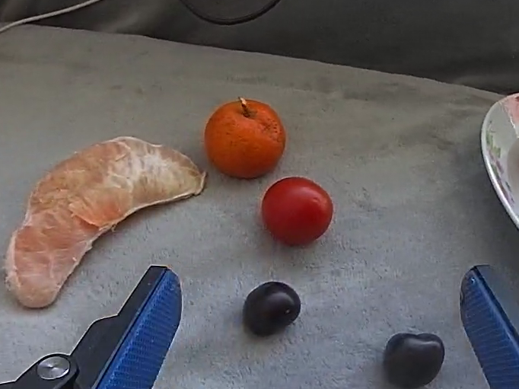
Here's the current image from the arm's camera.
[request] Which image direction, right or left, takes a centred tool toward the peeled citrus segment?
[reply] left
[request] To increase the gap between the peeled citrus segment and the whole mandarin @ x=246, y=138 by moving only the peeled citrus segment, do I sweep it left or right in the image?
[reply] left
